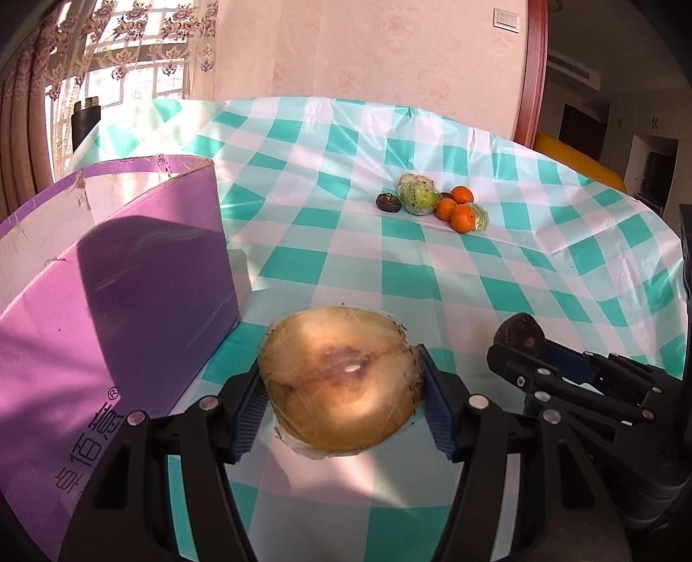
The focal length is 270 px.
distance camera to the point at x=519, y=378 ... 10.9 centimetres
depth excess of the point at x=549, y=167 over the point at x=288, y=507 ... 30.9 centimetres
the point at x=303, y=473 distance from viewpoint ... 11.3 centimetres
